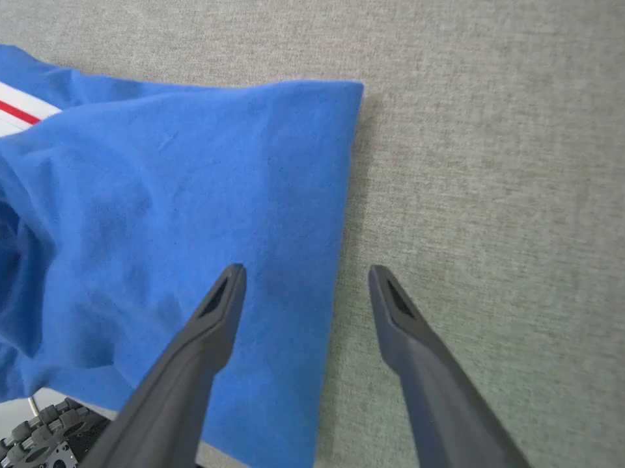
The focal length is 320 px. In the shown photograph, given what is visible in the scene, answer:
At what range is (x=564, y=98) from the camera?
0.117 meters

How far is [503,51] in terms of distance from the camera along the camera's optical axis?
125 mm

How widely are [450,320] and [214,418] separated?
0.105m

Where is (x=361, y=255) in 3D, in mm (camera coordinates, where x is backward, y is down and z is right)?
(-133, 9, 20)

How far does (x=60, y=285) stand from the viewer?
14.9cm

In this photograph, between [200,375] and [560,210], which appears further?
[560,210]

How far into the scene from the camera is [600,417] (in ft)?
0.356

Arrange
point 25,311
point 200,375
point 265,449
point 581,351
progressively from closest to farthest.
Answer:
1. point 200,375
2. point 581,351
3. point 265,449
4. point 25,311

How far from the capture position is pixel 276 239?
5.00 inches

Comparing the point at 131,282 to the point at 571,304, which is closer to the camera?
the point at 571,304

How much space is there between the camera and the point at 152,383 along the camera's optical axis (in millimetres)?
64

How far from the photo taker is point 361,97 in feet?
0.413

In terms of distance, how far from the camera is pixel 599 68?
0.115 m

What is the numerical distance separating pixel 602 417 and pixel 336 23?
0.619 ft

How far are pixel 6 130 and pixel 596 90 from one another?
281mm

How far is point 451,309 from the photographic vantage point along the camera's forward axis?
12.3 centimetres

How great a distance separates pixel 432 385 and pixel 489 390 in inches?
2.83

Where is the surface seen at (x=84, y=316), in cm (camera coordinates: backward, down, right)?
(-14.6, 3.8, -10.6)

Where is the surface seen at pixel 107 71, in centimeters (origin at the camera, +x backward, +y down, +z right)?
(-18.0, -9.4, -11.9)

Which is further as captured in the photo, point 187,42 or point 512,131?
point 187,42

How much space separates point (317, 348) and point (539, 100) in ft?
0.421

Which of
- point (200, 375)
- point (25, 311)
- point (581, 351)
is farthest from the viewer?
point (25, 311)

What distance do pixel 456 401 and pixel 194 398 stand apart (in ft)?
0.173
